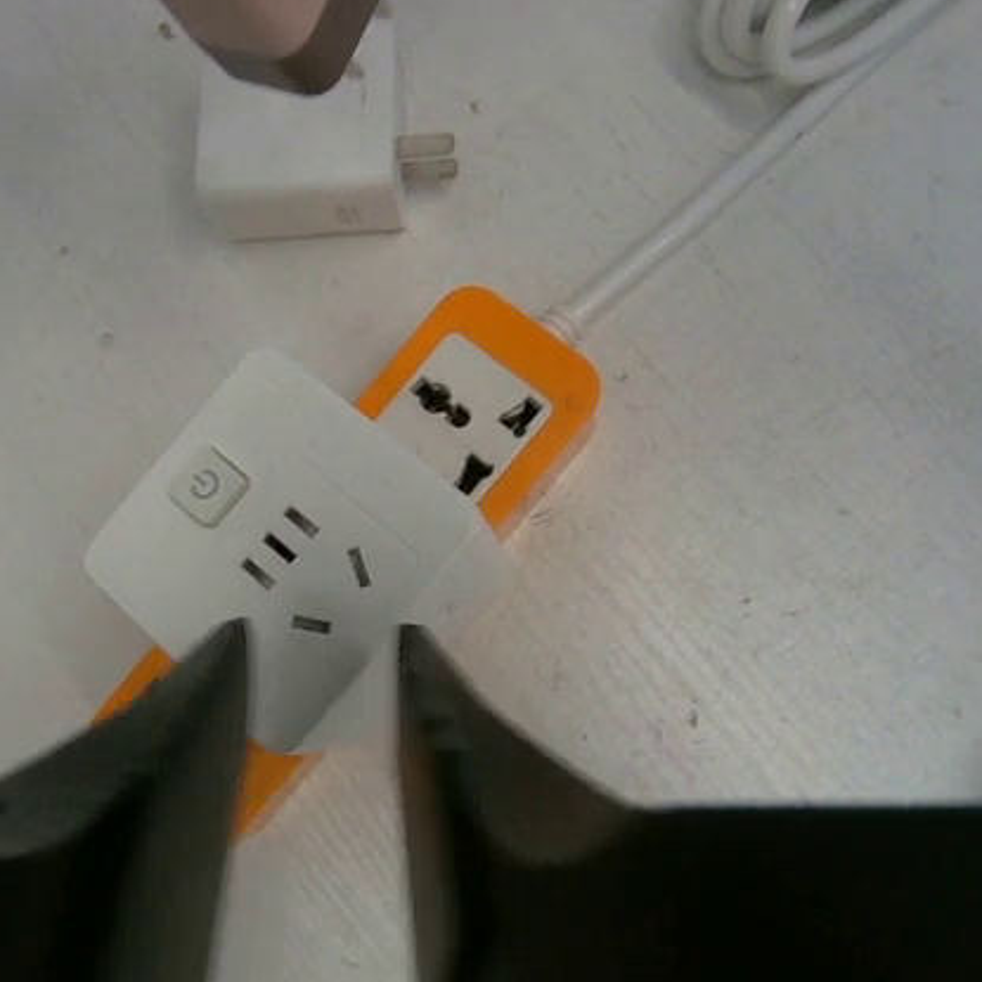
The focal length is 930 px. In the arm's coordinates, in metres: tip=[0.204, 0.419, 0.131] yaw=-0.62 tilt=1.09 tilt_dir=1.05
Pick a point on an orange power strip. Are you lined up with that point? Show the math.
Orange power strip: at (472, 315)
Where the gripper would land, going straight down: (343, 656)
Offset right in the picture ≈ 0.021 m
Offset up in the picture ≈ 0.091 m
Picture right, in the arm's axes = (cos(yaw), sin(yaw)) = (cos(-0.62), sin(-0.62)) = (0.814, -0.581)
Picture up, in the arm's axes = (-sin(yaw), cos(yaw)) = (0.581, 0.814)
Move = offset right · picture right + offset up · picture up = 0.021 · (0.814, -0.581) + 0.091 · (0.581, 0.814) = (0.070, 0.062) m
Goal = tip + move = (0.204, 0.419) + (0.070, 0.062) = (0.274, 0.481) m
Length of the move = √(0.070² + 0.062²) = 0.094 m
Lined up (within 0.02 m)? 0.094 ≥ 0.02, so no
